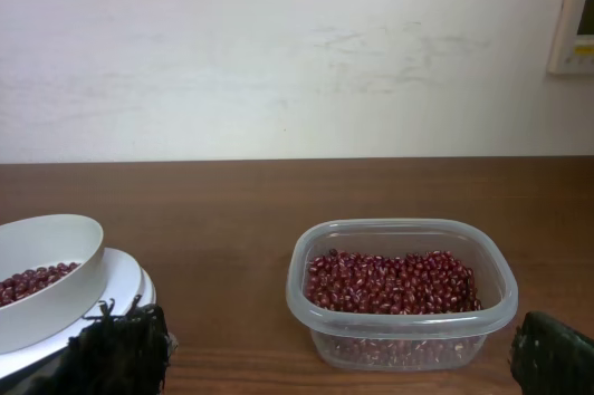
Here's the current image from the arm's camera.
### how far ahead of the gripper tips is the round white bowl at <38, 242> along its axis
7.6 in

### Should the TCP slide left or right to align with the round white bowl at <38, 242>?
left

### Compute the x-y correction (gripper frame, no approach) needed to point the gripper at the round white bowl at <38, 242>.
left: 10.6 in, then down: 3.8 in

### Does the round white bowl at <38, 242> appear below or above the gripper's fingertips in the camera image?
above

